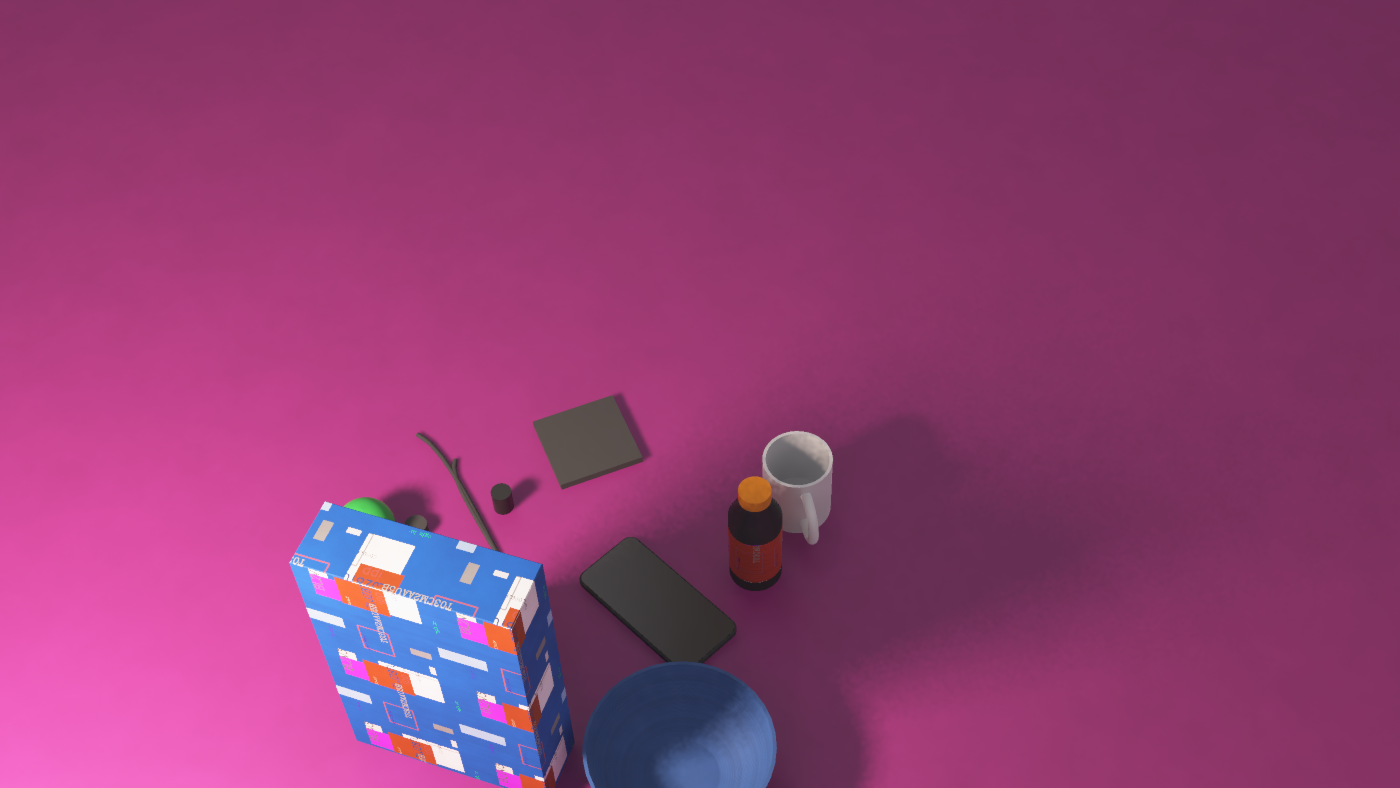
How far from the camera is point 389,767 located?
1.591 metres

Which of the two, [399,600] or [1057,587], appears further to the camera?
[1057,587]

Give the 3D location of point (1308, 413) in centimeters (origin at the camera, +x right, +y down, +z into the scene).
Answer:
(61.0, 2.0, 180.4)

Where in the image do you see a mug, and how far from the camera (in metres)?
(800,468), 1.757 metres

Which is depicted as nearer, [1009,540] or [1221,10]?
[1009,540]

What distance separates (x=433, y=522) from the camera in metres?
1.754

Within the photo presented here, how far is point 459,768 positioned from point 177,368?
1.900ft

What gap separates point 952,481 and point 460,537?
48.3 centimetres

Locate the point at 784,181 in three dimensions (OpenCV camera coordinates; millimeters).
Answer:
(95, -240, 2031)

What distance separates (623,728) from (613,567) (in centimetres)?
17.8

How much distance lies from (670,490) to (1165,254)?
611 mm

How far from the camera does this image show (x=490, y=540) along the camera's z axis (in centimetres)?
173.3

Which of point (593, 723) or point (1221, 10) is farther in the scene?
point (1221, 10)

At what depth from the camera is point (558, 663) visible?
1.485 meters

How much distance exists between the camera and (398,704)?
1516mm

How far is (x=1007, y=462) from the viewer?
1.778 metres

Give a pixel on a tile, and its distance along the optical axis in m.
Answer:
(587,442), 1.799 m

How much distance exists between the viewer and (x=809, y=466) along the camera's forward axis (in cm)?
175.0

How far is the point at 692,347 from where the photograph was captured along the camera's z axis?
188.3 cm
